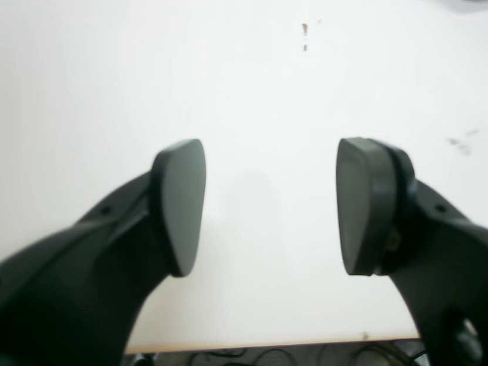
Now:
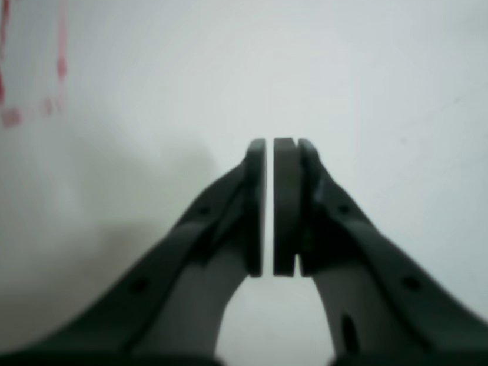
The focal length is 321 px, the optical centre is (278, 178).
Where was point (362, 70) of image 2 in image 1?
out of view
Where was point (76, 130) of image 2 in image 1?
out of view
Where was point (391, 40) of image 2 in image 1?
out of view
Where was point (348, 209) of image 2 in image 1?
on the gripper
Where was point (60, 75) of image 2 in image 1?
out of view
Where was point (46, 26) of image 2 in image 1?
out of view
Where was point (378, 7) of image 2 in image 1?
out of view
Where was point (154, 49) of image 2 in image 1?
out of view
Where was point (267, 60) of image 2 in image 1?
out of view
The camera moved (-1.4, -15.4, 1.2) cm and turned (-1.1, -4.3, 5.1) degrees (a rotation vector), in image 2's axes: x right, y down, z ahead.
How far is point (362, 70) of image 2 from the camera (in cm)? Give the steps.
In image 1: out of view, so can't triangulate
Depth ≈ 21.1 cm
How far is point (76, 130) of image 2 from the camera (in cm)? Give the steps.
In image 1: out of view, so can't triangulate
Depth ≈ 26.7 cm
